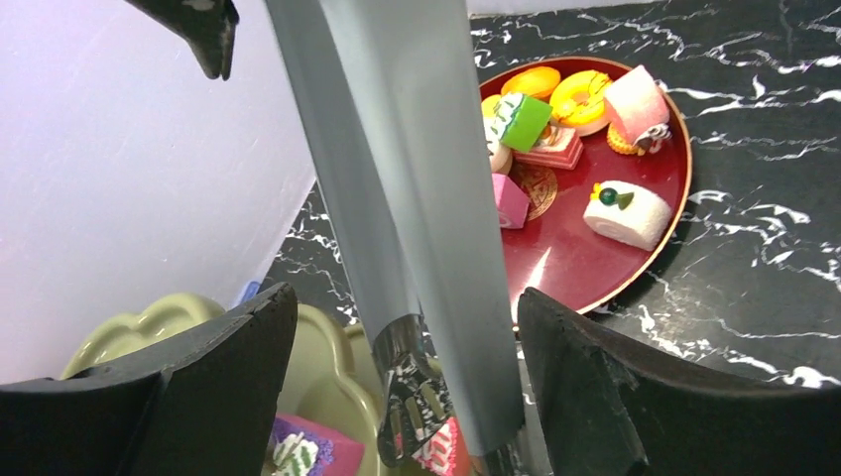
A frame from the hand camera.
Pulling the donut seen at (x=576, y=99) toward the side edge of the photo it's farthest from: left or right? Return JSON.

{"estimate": "left"}

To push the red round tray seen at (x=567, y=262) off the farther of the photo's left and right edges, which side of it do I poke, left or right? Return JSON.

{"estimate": "right"}

